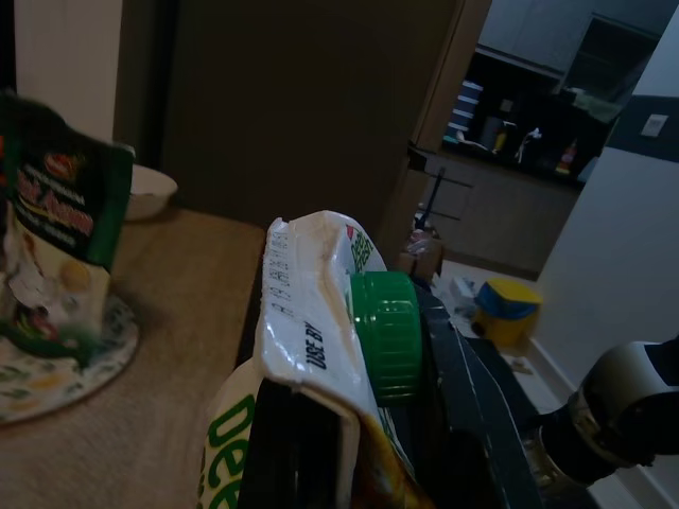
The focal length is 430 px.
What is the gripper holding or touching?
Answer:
The gripper is holding a white carton with a screw cap between its black jaws.
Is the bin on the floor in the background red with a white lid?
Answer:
No, it's yellow with a blue lid.
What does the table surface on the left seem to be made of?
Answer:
Wood
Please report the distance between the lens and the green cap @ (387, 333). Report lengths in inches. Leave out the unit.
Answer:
3.0
